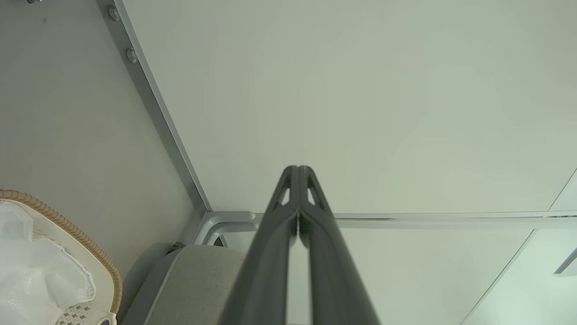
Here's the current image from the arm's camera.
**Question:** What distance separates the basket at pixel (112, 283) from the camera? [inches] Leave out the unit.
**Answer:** 17

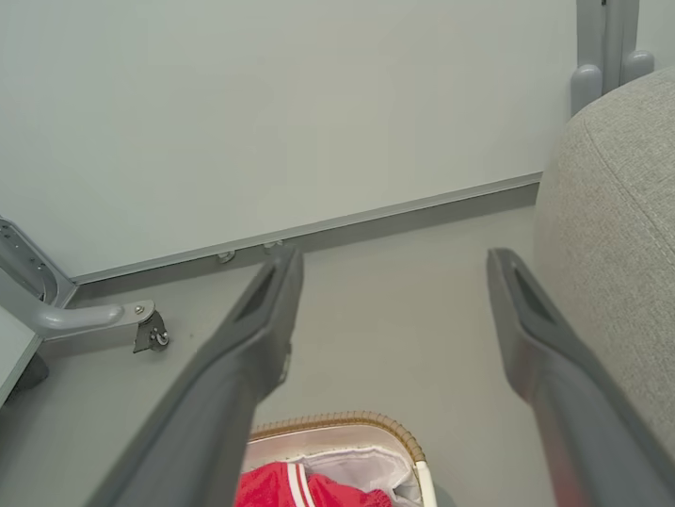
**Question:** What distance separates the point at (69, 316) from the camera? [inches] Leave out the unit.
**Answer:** 34

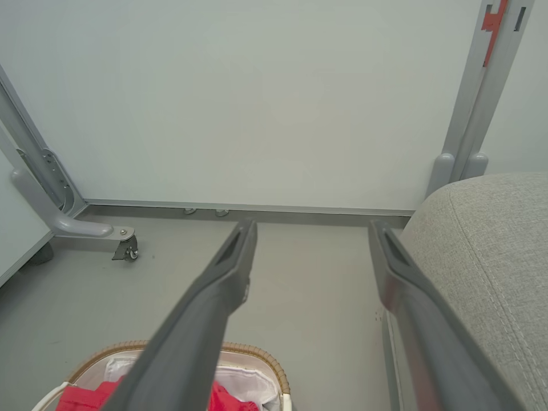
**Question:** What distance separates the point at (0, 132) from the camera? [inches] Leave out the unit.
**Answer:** 26

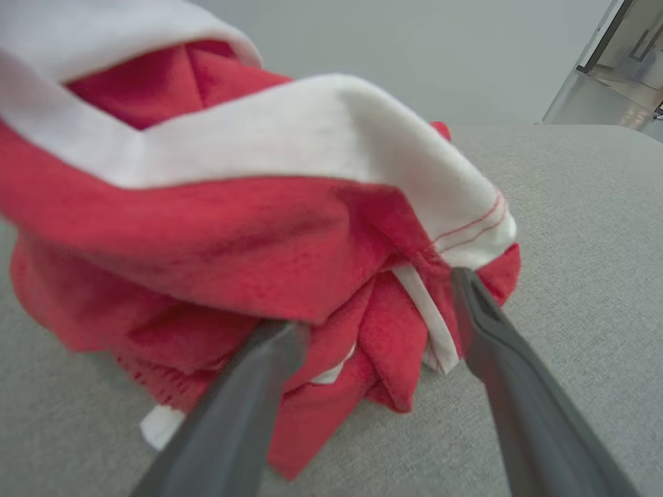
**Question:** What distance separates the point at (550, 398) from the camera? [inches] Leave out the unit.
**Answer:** 2

